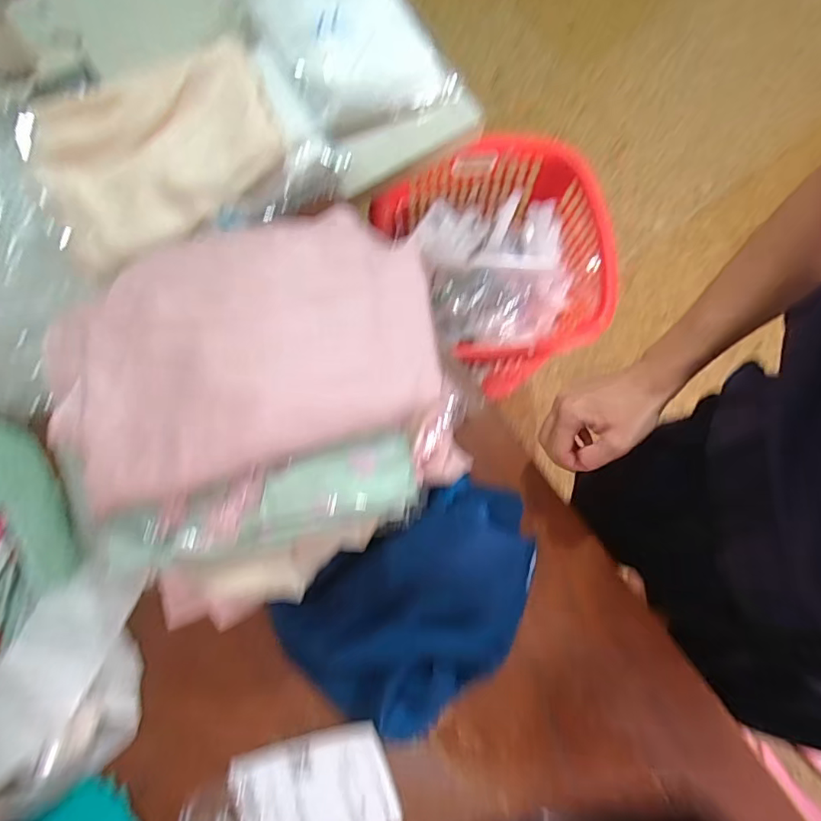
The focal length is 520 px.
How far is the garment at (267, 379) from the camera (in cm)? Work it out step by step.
Edges: (50, 418), (429, 299)
Actual size ≈ 32.1 cm
Apparent size = √((429 - 50)² + (418 - 299)²) = 397 px
Distance from the camera = focal length × actual size / apparent size = 520 × 32.1 / 397 = 42.0 cm
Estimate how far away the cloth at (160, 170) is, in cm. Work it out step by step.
Edges: (50, 199), (268, 97)
Actual size ≈ 27.6 cm
Apparent size = √((268 - 50)² + (199 - 97)²) = 241 px
Distance from the camera = focal length × actual size / apparent size = 520 × 27.6 / 241 = 59.6 cm
